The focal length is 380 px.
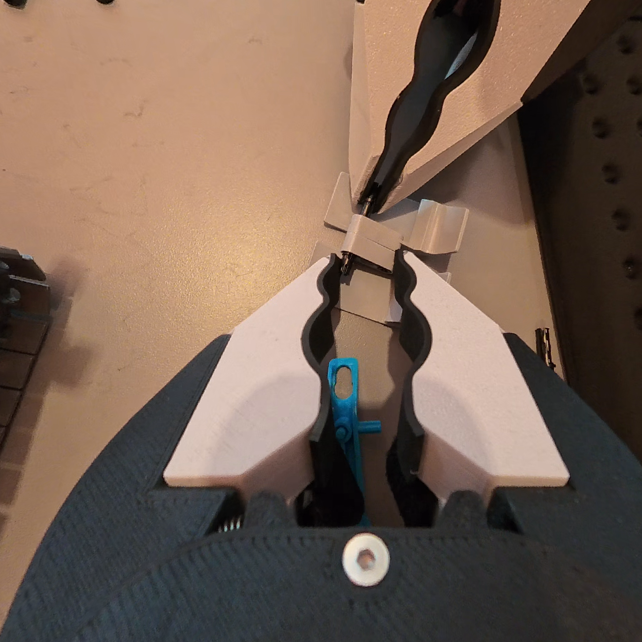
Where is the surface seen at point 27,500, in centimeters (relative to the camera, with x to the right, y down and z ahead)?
(-9.6, 5.9, 14.5)

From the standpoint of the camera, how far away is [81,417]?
0.148 meters

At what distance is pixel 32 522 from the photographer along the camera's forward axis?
145 mm

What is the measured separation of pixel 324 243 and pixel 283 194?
27mm

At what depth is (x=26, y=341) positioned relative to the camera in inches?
5.75

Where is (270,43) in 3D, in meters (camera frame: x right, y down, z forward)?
(-0.021, -0.124, 0.164)

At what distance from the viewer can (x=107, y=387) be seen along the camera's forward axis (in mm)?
150

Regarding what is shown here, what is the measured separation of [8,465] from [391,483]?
133mm

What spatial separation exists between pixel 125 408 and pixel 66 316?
40 mm

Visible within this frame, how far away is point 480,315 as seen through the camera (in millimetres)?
95

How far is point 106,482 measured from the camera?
0.069 metres

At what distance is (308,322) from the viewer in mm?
99

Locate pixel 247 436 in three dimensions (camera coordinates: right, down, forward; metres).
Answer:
(-0.013, 0.021, 0.073)

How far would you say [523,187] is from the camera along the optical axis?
164mm

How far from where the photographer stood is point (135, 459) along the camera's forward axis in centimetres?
7.2
